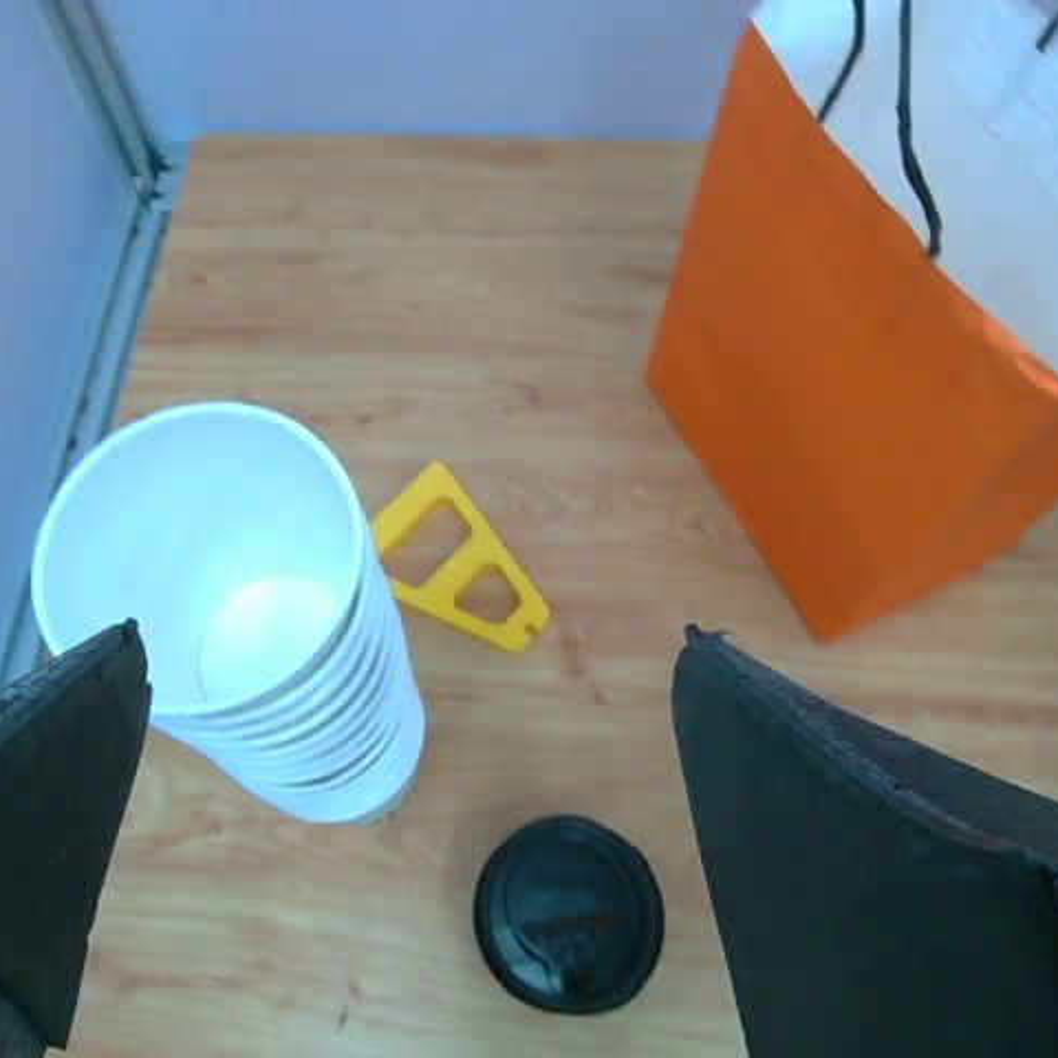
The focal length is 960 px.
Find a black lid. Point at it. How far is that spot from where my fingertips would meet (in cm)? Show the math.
Where the fingertips would meet: pixel (409, 650), depth ~ 14.9 cm
Black lid: pixel (567, 902), depth ~ 47.4 cm
Ahead = object depth - fingertip depth = 47.4 - 14.9 = 32.5 cm
Right of the fingertips ~ 7.6 cm
Down from the fingertips ~ 16.4 cm
Distance = sqrt(ahead**2 + right**2 + down**2) = sqrt(32.5**2 + 7.6**2 + 16.4**2) = 37.2 cm
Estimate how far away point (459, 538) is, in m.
0.600
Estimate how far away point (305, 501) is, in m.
0.300
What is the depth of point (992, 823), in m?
0.079
